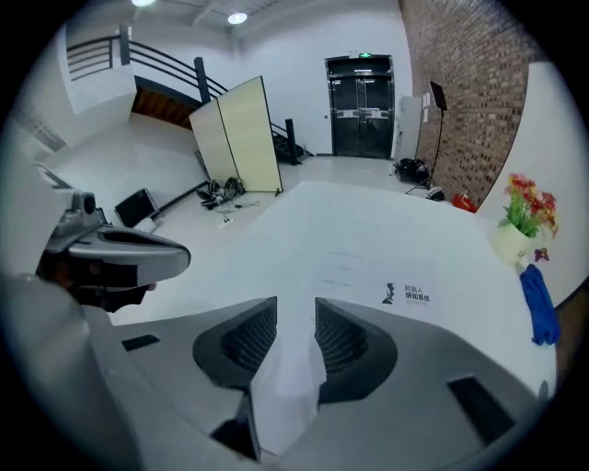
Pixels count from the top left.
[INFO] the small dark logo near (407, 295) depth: 14.7 cm
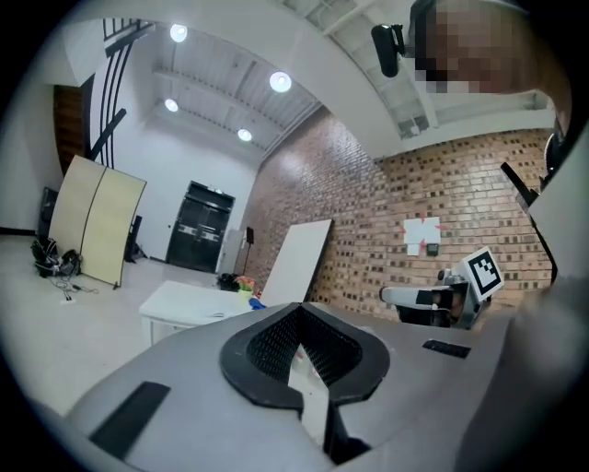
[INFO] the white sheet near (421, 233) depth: 93.1 cm
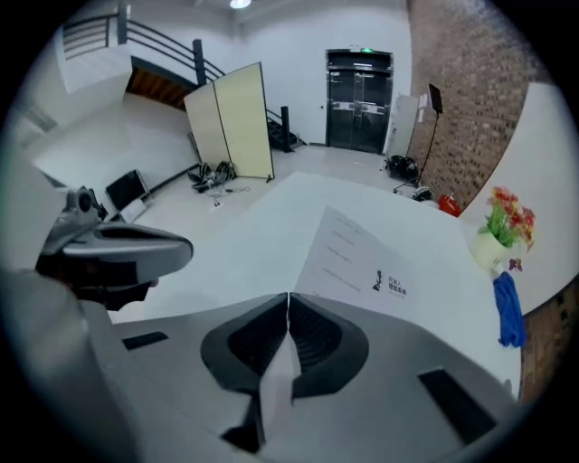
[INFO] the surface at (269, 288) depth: 18.7 cm
